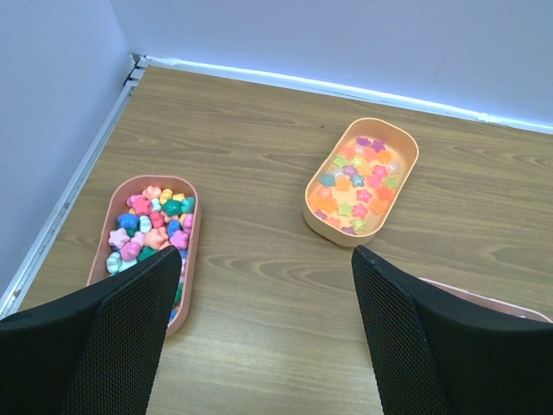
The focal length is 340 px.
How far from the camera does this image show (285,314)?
1.268 feet

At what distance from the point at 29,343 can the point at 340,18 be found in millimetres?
535

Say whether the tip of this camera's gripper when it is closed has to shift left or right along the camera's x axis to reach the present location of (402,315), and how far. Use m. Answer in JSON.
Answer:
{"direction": "right", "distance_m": 0.040}

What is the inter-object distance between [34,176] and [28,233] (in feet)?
0.238

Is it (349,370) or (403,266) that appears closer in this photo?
(349,370)

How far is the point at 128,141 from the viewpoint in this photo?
49.1cm

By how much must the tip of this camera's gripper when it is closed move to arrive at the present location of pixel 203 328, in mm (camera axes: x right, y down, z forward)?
(-77, 110, 225)

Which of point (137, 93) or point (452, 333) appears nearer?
point (452, 333)

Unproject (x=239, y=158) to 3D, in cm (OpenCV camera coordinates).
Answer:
(-5.6, -7.6, 48.7)

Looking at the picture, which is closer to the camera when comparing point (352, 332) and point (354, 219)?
point (352, 332)

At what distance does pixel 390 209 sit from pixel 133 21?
504 mm

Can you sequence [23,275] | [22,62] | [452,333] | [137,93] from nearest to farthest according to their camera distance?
[452,333] < [22,62] < [23,275] < [137,93]

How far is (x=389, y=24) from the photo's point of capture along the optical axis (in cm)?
47.7

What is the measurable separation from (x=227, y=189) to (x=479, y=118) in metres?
0.445

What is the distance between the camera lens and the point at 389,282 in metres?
0.101

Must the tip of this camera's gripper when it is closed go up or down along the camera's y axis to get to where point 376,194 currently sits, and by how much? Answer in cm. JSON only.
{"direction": "up", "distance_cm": 4.3}

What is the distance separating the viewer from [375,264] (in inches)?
4.64

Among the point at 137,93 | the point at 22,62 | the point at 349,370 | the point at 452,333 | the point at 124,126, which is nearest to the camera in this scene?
the point at 452,333

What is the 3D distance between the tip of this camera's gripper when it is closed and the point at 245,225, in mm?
291

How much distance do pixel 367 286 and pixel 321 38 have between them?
0.486m

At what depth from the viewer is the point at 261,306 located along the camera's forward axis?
0.389 meters

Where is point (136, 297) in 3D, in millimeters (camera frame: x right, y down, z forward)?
(-45, 27, 106)

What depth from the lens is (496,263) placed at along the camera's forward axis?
1.417 ft

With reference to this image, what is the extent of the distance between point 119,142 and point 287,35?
0.300 meters

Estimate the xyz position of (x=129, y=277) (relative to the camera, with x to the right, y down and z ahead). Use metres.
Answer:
(-0.047, 0.021, 0.105)

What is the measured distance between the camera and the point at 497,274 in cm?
42.4

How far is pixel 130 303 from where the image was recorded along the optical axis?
0.101 meters
